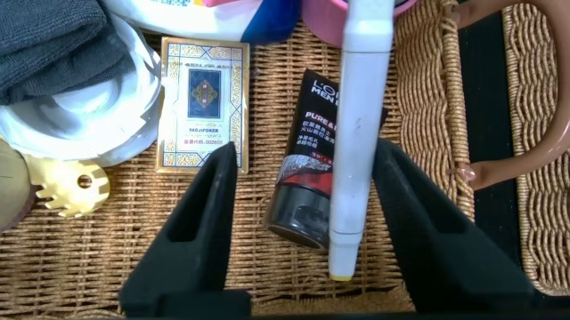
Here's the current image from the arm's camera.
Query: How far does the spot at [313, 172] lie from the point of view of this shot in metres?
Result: 0.18 m
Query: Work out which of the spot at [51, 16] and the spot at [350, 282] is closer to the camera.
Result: the spot at [51, 16]
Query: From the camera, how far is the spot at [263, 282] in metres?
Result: 0.21 m
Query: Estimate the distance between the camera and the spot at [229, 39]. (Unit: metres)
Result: 0.21 m
